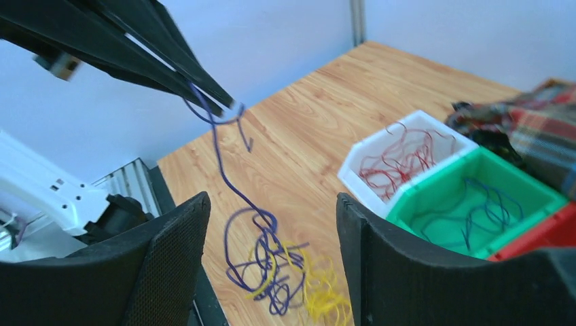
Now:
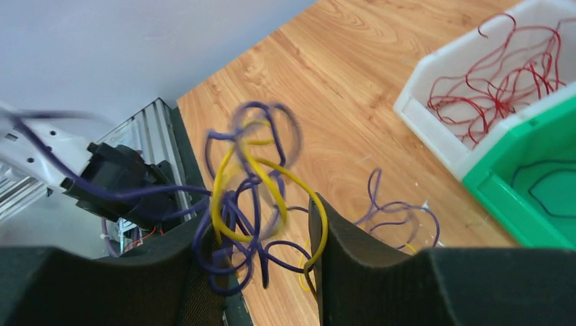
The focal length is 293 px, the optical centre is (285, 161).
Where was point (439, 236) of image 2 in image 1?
hidden
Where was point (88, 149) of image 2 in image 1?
[107, 199]
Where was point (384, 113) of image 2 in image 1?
[331, 179]
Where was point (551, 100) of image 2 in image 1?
[426, 174]
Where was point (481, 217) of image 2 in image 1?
hidden
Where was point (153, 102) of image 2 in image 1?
[132, 162]
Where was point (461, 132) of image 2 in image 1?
[381, 193]
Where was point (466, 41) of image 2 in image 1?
[380, 135]
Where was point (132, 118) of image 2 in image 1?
[111, 175]
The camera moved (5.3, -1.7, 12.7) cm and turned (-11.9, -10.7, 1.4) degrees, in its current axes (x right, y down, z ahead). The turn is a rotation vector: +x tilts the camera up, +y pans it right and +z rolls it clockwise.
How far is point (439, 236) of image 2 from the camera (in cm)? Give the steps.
Same point in image 1: hidden, so can't triangulate
Depth ≈ 29.1 cm
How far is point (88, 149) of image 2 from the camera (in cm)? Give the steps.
Same point in image 1: (107, 199)
Lens distortion: small
Corrected for the turn = (107, 199) rotated by (11.9, 10.7, -1.4) degrees = (176, 140)
Parallax in x = 176 - 88 = 88 px
Pixels from centre = 176 - 285 = -109 px
Depth = (focal length · move right - pixels from centre · move ahead) / parallax = (293 · 5.3 - (-109) · 12.7) / 88 = (1552.9 - (-1384.3)) / 88 = 2937.2 / 88 = 33.4 cm
